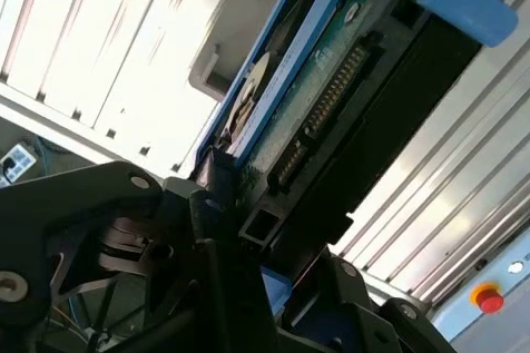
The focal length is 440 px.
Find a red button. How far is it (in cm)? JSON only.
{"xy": [490, 301], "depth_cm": 53.2}
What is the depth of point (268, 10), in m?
0.408
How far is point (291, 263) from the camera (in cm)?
12.8
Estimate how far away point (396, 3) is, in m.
0.095
